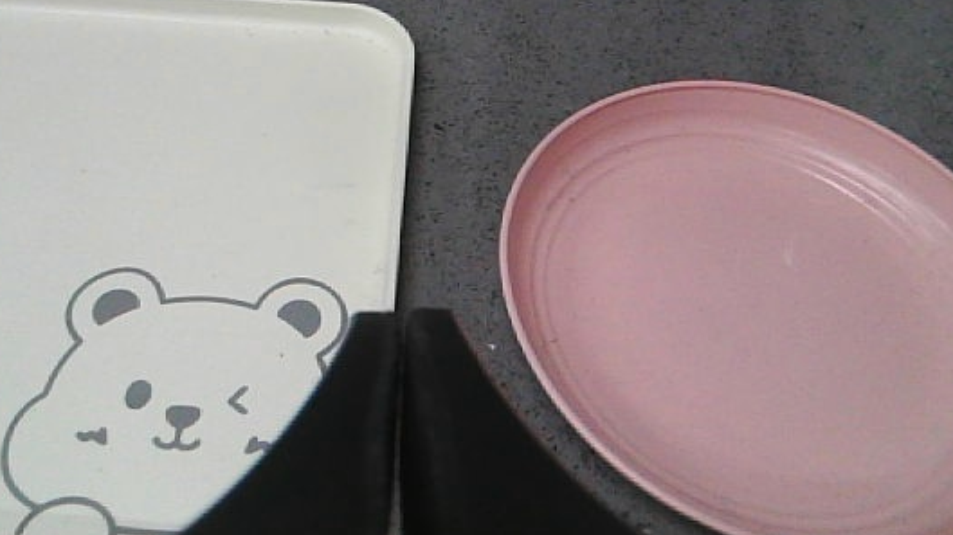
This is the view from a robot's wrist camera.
> Suppose a fan blew on the pink plate at 743,271 from the side that faces the centre of the picture. Which way would it get pushed, right or left?
right
> Relative to the bear drawing at 172,393, is steering to the right a move away from or toward it?
away from
